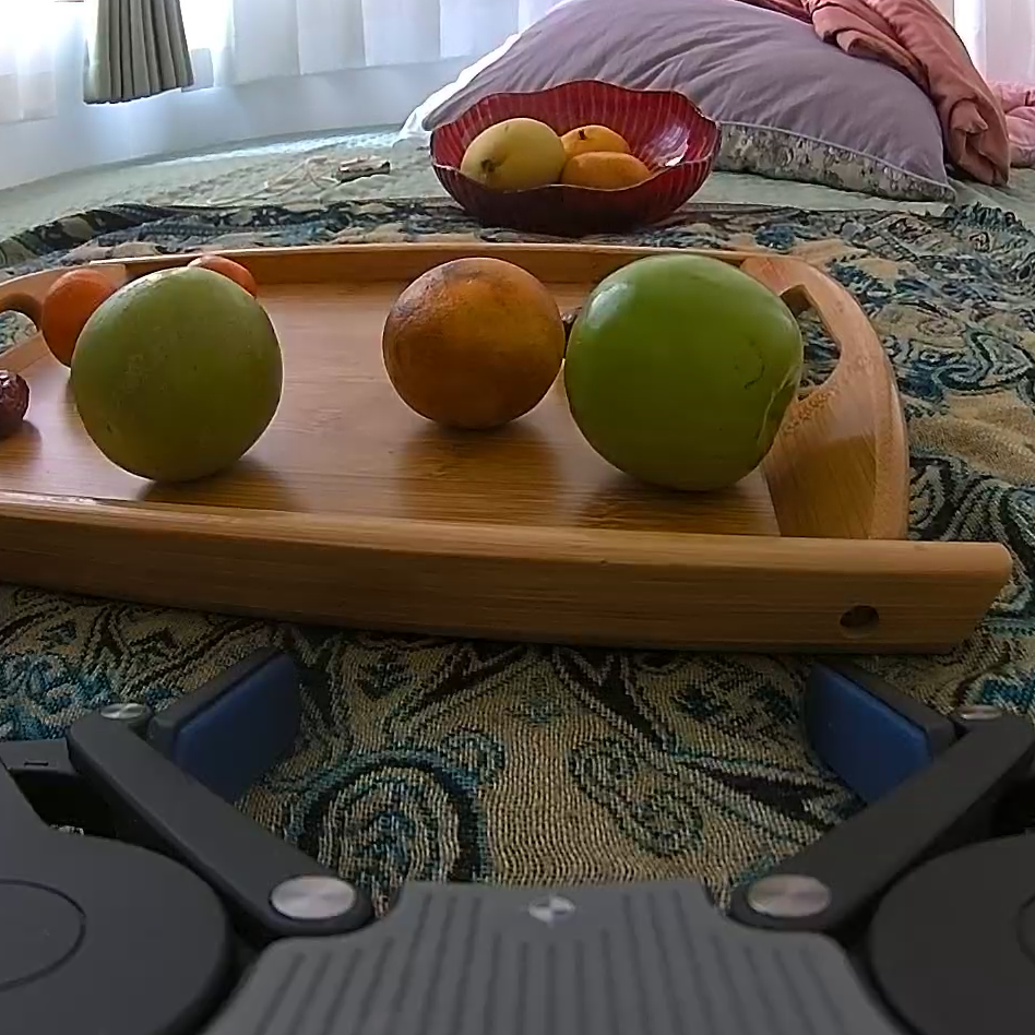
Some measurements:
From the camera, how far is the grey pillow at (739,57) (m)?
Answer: Approximately 0.866 m
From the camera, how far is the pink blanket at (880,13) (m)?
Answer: Approximately 0.910 m
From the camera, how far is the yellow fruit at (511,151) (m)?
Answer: Approximately 0.530 m
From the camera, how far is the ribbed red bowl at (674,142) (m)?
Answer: Approximately 0.606 m
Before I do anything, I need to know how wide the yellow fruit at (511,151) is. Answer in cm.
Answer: Approximately 7.4 cm
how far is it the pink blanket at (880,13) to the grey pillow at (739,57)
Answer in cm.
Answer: Approximately 25.4 cm
